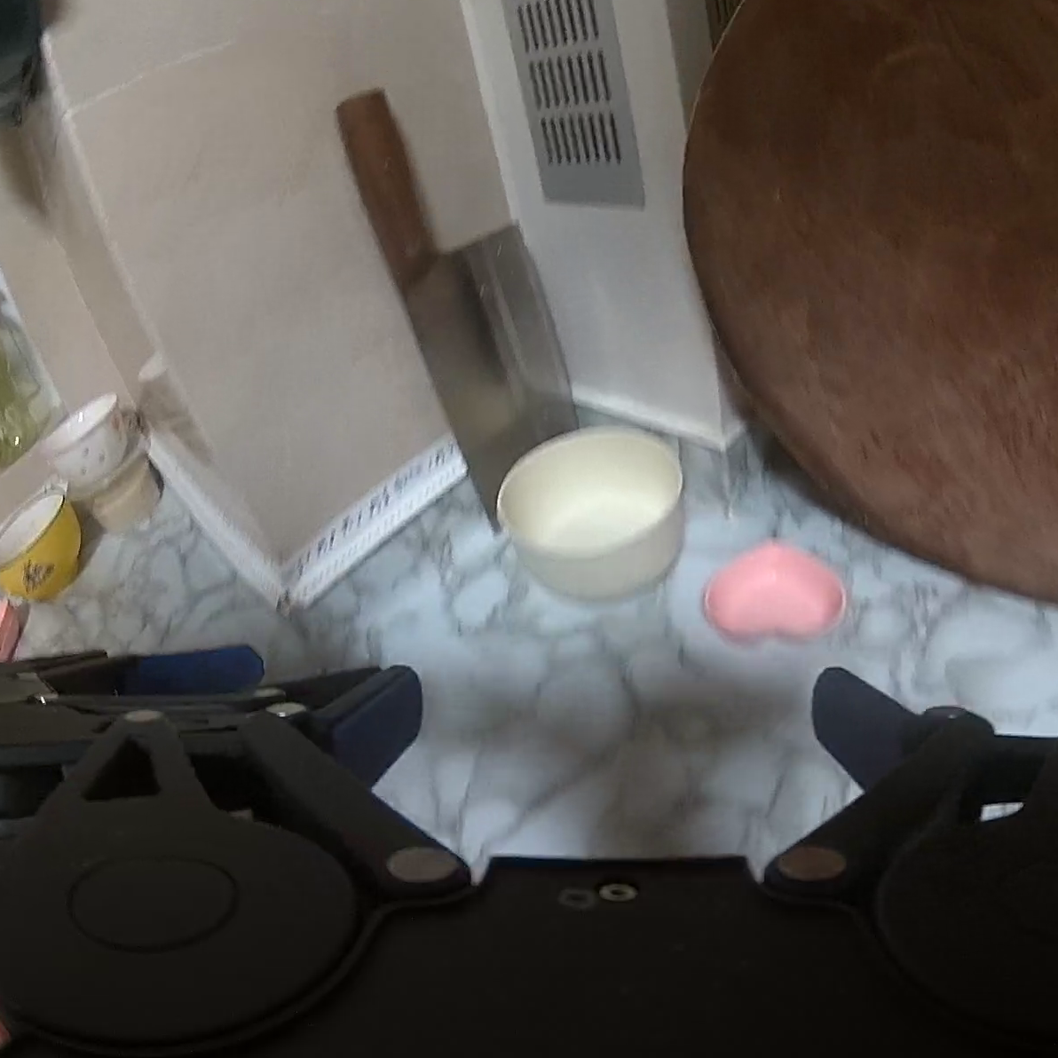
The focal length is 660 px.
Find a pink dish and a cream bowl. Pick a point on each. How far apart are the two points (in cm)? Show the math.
Pink dish: pixel (775, 590), depth ≈ 36.4 cm
Cream bowl: pixel (592, 506), depth ≈ 45.0 cm
Gap across the image ≈ 11.6 cm
Depth gap = 45.0 - 36.4 = 8.6 cm
Total distance = sqrt(gap across the image^2 + depth gap^2) = sqrt(11.6^2 + 8.6^2) = 14.4 cm
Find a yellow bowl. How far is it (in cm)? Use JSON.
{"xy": [55, 534], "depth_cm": 48.3}
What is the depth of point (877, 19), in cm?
18.5
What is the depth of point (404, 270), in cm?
33.9
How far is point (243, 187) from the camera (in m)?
0.263
